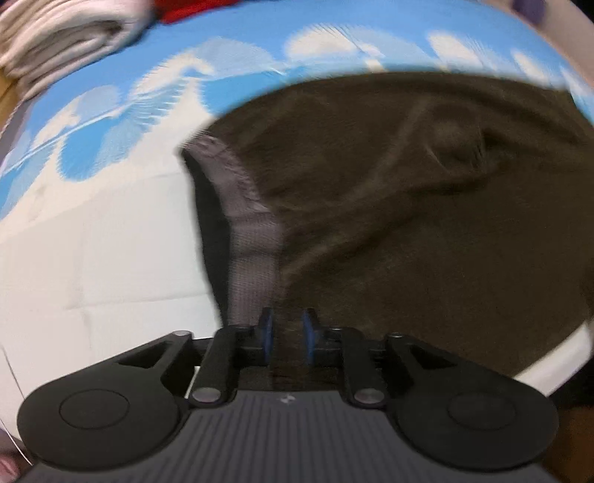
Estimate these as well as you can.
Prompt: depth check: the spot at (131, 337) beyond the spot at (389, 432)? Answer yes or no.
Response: Yes

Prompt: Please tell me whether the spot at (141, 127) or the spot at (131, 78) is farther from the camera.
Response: The spot at (131, 78)

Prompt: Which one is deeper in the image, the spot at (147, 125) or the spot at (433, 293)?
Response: The spot at (147, 125)

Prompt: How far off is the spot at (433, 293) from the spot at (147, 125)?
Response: Approx. 16.3 in

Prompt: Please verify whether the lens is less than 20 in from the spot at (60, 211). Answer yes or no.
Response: Yes

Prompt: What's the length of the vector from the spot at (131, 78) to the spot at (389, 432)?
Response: Approx. 24.8 in

